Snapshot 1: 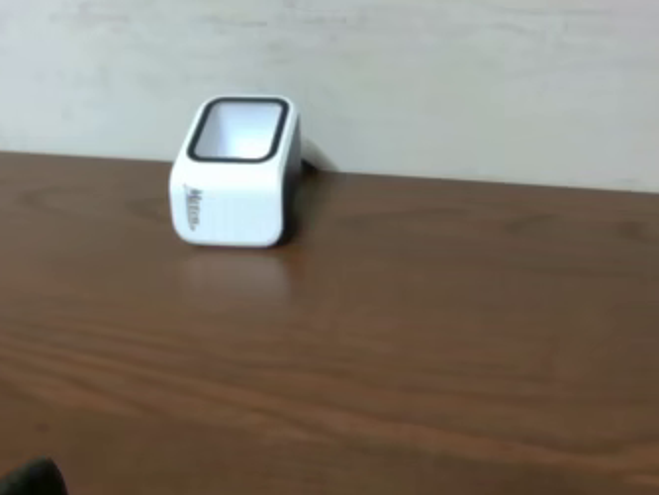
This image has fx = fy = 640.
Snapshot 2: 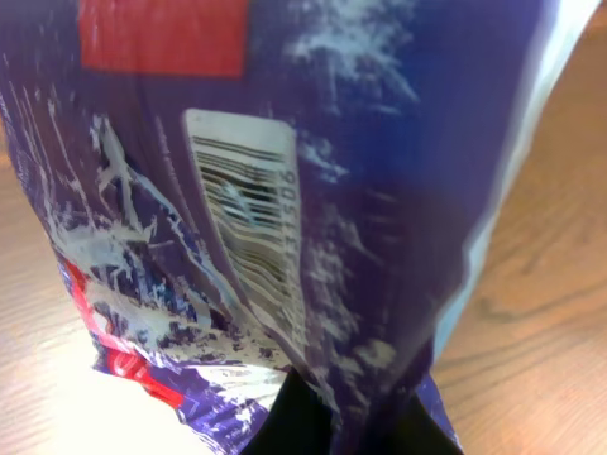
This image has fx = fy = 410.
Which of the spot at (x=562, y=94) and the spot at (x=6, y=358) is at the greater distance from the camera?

The farther one is the spot at (x=562, y=94).

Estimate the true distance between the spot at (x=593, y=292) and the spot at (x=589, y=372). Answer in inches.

~3.3 inches

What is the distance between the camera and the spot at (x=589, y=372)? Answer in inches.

Roughly 14.9 inches from the viewpoint.

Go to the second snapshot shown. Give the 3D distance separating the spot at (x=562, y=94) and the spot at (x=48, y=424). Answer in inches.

I'd say 16.4 inches.

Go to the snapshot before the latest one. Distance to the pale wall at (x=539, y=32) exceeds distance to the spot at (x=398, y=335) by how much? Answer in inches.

Close to 4.9 inches.

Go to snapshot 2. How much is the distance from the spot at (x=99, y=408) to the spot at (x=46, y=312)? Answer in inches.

Roughly 2.4 inches.

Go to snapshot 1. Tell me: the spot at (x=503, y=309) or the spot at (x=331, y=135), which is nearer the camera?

The spot at (x=503, y=309) is closer to the camera.

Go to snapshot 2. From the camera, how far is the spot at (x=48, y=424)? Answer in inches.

It's 9.0 inches away.

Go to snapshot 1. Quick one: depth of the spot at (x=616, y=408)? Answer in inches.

Maybe 13.0 inches.

